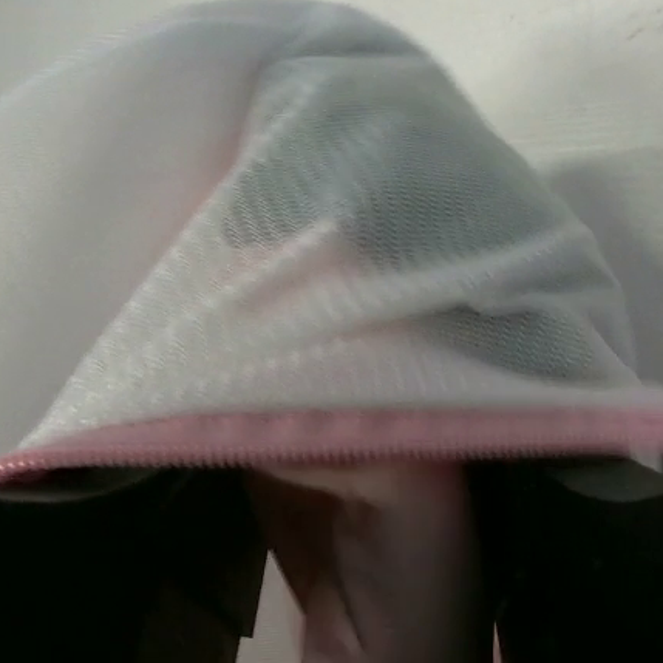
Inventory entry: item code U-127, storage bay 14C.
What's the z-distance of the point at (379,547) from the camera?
9.1cm
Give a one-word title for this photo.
Mesh
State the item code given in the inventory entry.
U-127
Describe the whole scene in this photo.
A translucent white mesh fabric with a pink zipper along its edge fills most of the view, bunched up into folds. Dark gripper parts are at the bottom left and right, and something pinkish and blurry shows between them. The background is a pale, off-white surface.
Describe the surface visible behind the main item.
It is a plain, pale off-white surface.
